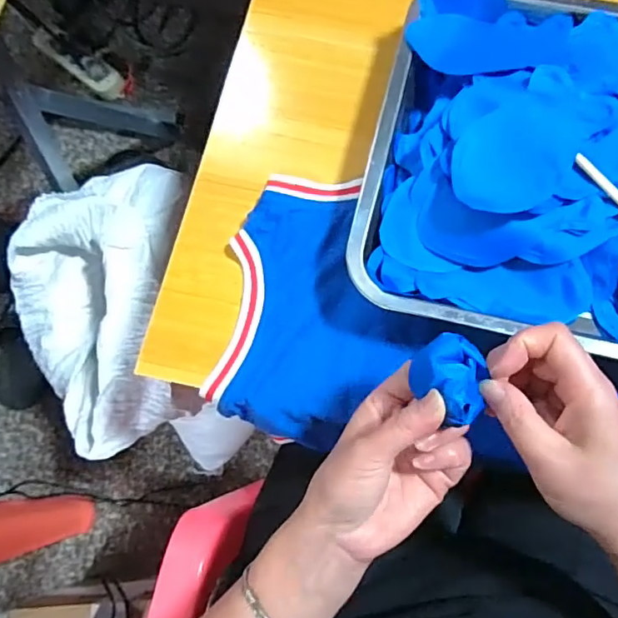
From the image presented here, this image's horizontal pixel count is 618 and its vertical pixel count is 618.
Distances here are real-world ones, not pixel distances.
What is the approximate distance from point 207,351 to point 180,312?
3.9cm

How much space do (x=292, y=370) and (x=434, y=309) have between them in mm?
117

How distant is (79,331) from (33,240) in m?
0.127

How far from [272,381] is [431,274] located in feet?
0.454

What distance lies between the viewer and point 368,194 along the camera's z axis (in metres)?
0.365

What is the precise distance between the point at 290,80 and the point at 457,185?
0.209 meters

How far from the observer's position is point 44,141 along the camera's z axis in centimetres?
79.6

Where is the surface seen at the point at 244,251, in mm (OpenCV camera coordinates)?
(-43, -42, 415)

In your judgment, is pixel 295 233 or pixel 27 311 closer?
pixel 295 233

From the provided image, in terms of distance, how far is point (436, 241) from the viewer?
35.4 centimetres

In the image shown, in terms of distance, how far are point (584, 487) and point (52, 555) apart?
969mm

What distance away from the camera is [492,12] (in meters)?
0.406

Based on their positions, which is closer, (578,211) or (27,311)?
(578,211)

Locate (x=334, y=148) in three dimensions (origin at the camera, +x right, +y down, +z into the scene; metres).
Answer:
(0.026, -0.130, 0.443)

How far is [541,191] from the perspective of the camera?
314 millimetres

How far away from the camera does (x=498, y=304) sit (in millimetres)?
348

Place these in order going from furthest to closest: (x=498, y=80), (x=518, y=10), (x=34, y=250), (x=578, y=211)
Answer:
(x=34, y=250), (x=518, y=10), (x=498, y=80), (x=578, y=211)

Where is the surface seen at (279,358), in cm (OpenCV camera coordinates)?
(-1.7, 3.8, 39.0)

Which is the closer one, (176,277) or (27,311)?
(176,277)

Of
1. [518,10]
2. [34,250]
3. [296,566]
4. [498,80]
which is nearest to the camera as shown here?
[296,566]

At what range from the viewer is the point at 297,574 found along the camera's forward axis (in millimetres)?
284

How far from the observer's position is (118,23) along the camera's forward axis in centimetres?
127.8

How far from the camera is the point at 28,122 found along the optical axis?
30.27 inches
